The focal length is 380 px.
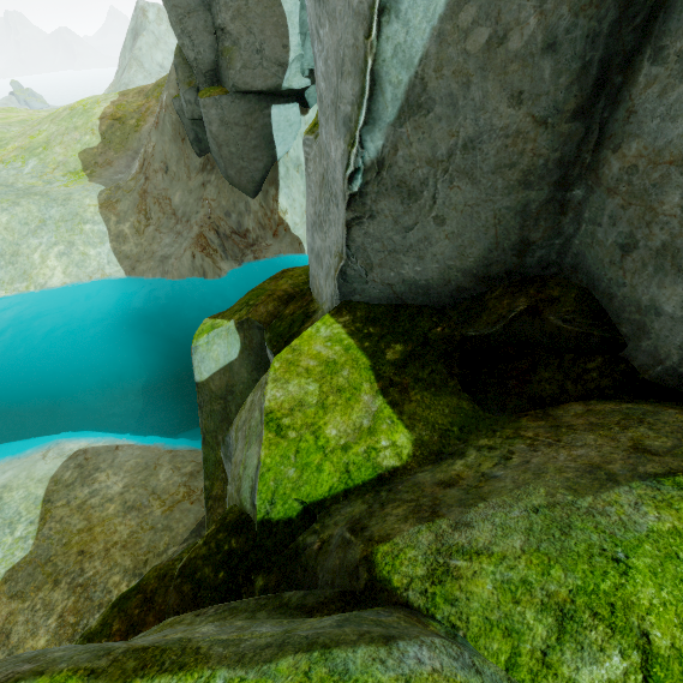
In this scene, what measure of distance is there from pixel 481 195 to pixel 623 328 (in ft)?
6.07

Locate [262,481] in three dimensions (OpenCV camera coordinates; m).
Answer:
(-0.77, 1.36, 3.66)

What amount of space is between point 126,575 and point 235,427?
24.8 feet

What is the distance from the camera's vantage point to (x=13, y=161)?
28694 millimetres

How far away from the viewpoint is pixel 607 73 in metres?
3.20

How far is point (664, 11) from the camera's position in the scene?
2.83 metres

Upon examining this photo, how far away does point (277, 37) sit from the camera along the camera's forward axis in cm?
1861

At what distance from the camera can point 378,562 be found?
2.26 metres

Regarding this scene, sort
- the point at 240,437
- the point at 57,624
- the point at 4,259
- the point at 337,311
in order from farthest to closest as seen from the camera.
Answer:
the point at 4,259 > the point at 57,624 > the point at 337,311 > the point at 240,437

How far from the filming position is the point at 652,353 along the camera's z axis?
11.4ft

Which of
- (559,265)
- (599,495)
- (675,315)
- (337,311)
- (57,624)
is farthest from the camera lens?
(57,624)

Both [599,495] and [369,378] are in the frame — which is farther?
[369,378]

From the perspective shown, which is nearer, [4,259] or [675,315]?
[675,315]

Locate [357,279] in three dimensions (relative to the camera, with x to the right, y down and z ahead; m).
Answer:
(0.21, -0.81, 5.10)

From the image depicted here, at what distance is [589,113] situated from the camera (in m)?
3.36

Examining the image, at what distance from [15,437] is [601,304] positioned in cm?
2724

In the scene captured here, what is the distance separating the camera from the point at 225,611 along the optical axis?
7.63 ft

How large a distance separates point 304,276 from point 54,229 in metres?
22.2

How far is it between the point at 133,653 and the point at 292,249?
76.0ft

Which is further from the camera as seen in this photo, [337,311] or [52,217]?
[52,217]

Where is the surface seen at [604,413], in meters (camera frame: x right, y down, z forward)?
(2.17, 0.60, 3.18)

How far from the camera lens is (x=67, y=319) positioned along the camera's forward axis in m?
21.5

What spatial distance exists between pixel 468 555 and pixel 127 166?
34086 millimetres
